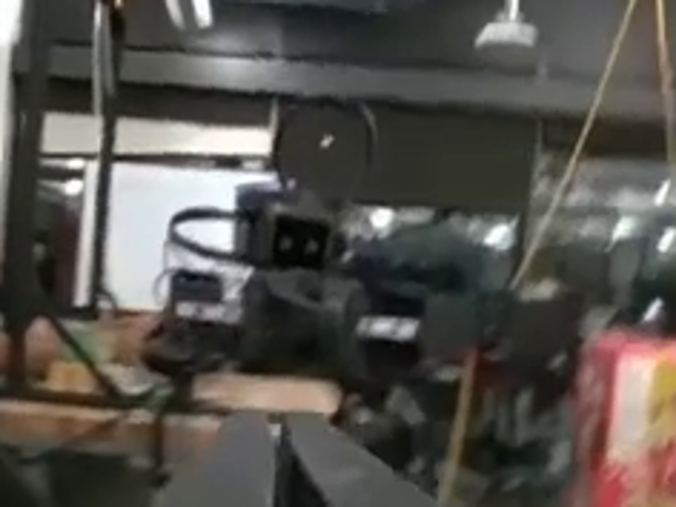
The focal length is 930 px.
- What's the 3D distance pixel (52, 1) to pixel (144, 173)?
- 2.8 feet
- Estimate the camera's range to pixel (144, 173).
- 13.9 feet
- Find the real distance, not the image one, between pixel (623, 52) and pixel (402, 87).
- 3.3 feet
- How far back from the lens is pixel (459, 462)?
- 15.2 feet
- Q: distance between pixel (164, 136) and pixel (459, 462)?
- 7.0 feet
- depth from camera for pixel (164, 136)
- 14.0 feet
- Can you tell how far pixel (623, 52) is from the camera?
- 14.6 feet
